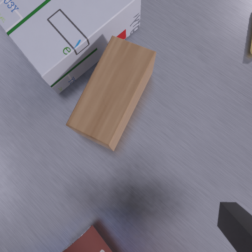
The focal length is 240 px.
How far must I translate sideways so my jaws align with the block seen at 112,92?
0.3 in right.
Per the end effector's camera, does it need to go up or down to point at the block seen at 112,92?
Up.
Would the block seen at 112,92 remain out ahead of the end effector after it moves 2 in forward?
Yes.
